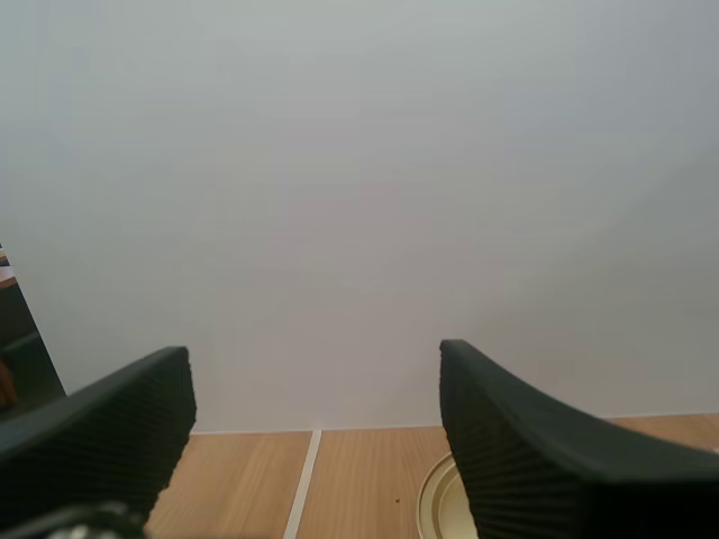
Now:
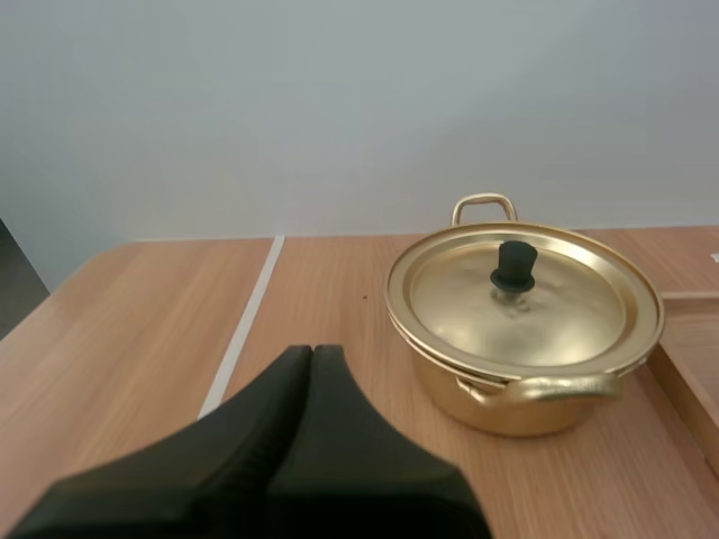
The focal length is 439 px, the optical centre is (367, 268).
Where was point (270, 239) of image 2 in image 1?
[308, 433]
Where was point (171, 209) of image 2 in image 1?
[222, 408]
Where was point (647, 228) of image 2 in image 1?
[652, 417]
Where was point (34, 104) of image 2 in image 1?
[122, 329]
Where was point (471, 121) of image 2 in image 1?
[480, 335]
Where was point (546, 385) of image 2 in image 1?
out of view
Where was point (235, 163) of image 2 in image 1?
[281, 370]
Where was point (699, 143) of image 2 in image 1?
[679, 345]
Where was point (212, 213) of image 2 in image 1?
[258, 411]
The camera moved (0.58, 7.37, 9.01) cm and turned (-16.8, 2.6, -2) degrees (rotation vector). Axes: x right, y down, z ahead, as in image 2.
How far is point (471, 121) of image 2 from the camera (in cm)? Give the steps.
In image 1: (480, 335)
Lens distortion: small
Without the rotation = (480, 335) rotated by (16.8, -2.6, 2) degrees = (458, 209)
Shift in y = 209 - 121 = 88 px
Pixels from centre = 209 - 268 = -59 px
Depth = (focal length × move down - pixels from centre × move ahead) / shift = (439 × 7.37 - (-59) × 9.01) / 88 = (3235.43 - (-531.59)) / 88 = 3767.02 / 88 = 42.8 cm
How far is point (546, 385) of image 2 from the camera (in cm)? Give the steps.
In image 1: out of view, so can't triangulate
Estimated depth ≈ 19.8 cm
